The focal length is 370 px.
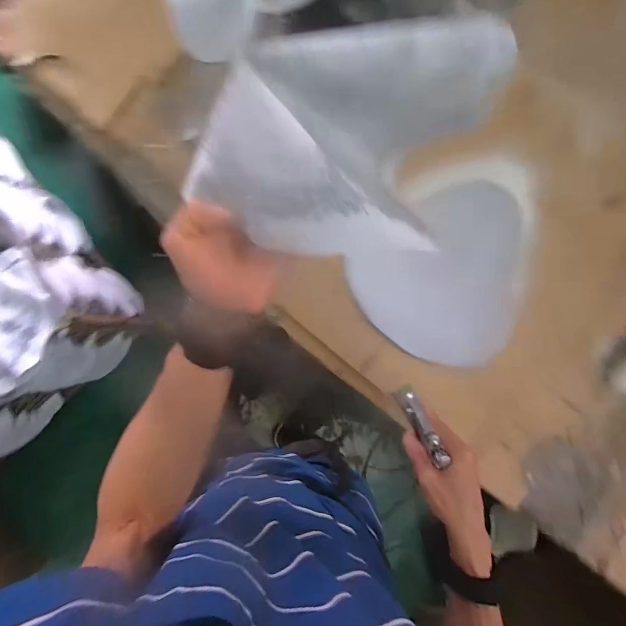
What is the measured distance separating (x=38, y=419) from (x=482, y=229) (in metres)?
1.41

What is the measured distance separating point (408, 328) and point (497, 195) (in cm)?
30.1

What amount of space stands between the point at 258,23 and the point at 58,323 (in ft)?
2.50

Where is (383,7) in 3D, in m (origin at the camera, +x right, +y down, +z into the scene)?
(0.129, -0.558, 0.672)

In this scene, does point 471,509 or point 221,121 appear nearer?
point 221,121

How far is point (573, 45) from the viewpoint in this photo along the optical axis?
0.72m

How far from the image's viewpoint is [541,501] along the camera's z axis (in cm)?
74.6

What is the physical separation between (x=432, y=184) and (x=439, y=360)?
349 millimetres

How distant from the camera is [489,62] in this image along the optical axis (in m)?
0.30

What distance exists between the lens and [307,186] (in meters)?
0.26

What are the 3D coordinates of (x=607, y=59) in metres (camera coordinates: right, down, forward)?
(0.549, -0.472, 0.686)

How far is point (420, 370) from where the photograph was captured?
2.524ft

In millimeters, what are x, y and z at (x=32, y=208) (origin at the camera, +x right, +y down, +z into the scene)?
(-802, -297, 1050)

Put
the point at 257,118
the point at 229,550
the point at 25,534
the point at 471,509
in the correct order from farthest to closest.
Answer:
the point at 25,534 > the point at 471,509 > the point at 229,550 > the point at 257,118

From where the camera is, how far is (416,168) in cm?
71.2

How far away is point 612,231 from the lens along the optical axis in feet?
2.43

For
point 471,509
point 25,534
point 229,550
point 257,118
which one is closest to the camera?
point 257,118

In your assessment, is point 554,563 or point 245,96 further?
point 554,563

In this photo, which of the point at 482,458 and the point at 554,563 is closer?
the point at 482,458

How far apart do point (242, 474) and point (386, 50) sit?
482mm

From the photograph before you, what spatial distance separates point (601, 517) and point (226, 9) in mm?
1255

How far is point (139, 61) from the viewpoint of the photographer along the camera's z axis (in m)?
0.67

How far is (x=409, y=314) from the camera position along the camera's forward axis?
77.4 cm
